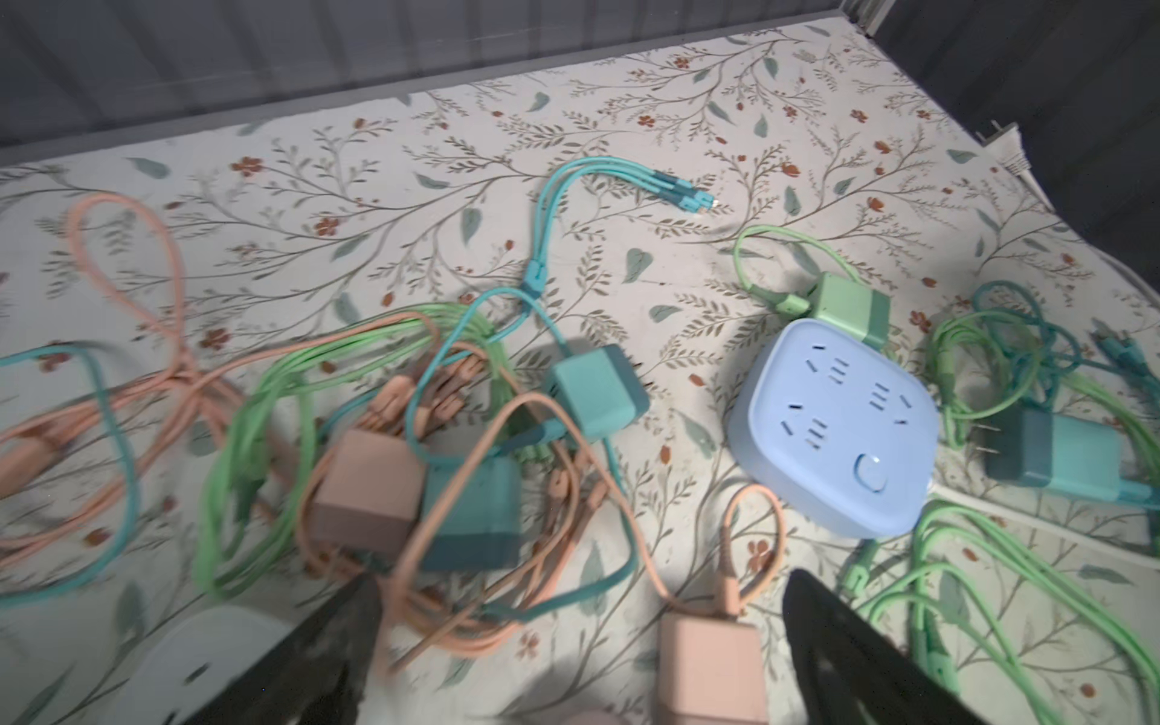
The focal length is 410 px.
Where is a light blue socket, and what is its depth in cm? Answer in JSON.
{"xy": [834, 432], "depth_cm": 21.7}
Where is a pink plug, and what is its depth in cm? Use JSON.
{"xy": [708, 665], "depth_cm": 17.3}
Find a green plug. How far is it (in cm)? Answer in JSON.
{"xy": [850, 310], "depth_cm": 25.7}
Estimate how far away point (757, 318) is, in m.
0.279
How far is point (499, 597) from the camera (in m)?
0.195
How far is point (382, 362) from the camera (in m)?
0.216
